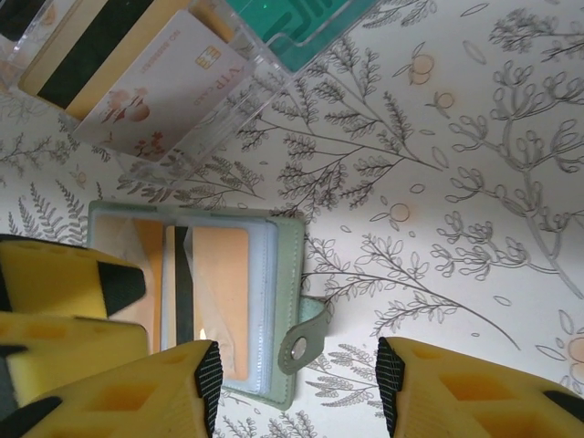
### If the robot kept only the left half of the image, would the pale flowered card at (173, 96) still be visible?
yes

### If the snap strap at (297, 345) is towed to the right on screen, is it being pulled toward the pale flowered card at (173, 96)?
no

